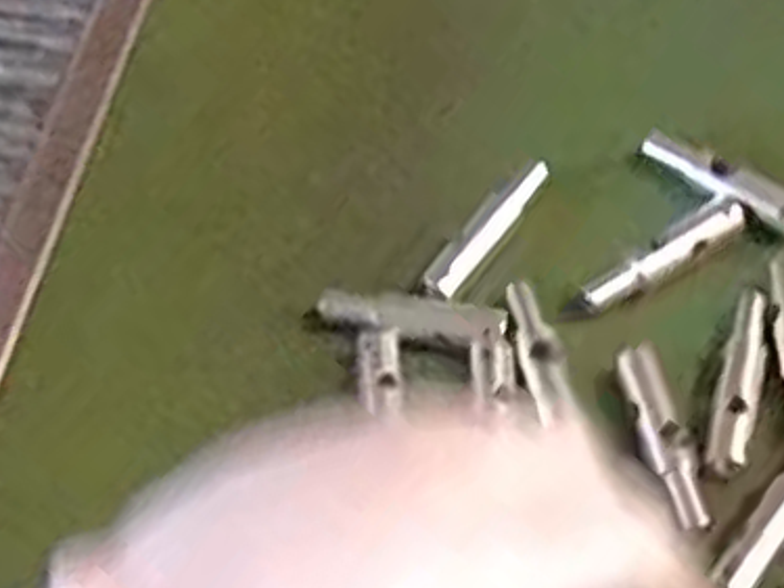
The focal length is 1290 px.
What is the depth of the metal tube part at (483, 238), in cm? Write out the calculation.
Opposite edges: (543, 161), (429, 296)
Physical size ≈ 5.0 cm
Size in pixels = √((543 - 429)² + (296 - 161)²) = 177 px
Depth = focal length · physical size / size in pixels = 1290 · 5.0 / 177 = 36.4 cm
